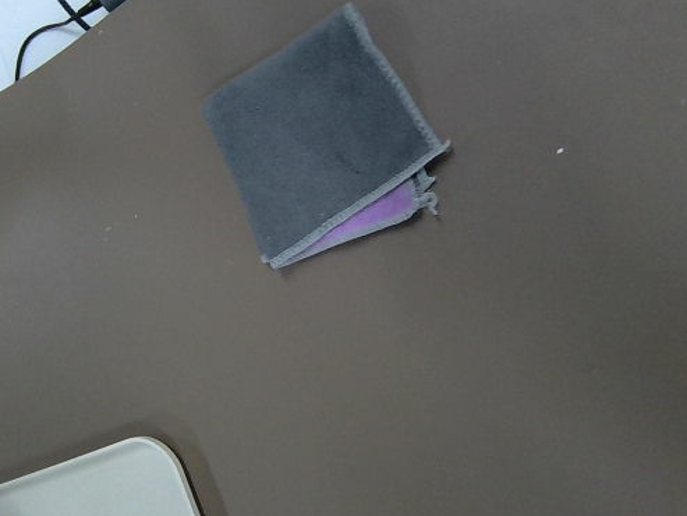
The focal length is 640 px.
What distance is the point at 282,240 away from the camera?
1.357ft

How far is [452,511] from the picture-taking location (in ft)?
1.310

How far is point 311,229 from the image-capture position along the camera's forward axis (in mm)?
406

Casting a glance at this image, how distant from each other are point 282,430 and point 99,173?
230mm

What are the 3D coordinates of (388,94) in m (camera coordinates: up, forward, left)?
(0.097, 0.382, -0.026)

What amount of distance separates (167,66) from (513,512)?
36.5cm

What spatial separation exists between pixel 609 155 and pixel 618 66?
46 mm

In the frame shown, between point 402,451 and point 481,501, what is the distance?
5.5 centimetres

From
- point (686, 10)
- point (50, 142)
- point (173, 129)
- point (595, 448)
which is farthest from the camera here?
point (50, 142)

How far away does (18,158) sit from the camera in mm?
501

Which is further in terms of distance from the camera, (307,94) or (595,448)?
(307,94)

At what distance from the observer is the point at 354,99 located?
1.276 ft

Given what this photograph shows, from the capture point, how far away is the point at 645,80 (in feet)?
1.109

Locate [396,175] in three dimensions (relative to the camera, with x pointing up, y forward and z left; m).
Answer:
(0.049, 0.383, -0.031)

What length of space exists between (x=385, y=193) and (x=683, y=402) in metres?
0.198

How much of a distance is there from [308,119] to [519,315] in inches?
6.82

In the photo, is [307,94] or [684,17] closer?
[684,17]

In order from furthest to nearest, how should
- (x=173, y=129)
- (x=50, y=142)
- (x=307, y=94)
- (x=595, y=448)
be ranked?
(x=50, y=142) > (x=173, y=129) > (x=307, y=94) > (x=595, y=448)

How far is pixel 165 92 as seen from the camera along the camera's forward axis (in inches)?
17.54

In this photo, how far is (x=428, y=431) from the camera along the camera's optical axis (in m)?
0.400

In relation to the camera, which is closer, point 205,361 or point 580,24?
point 580,24

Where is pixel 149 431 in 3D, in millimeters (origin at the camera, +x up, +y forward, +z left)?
(-131, 479, 146)

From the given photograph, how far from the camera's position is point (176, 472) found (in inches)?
18.31
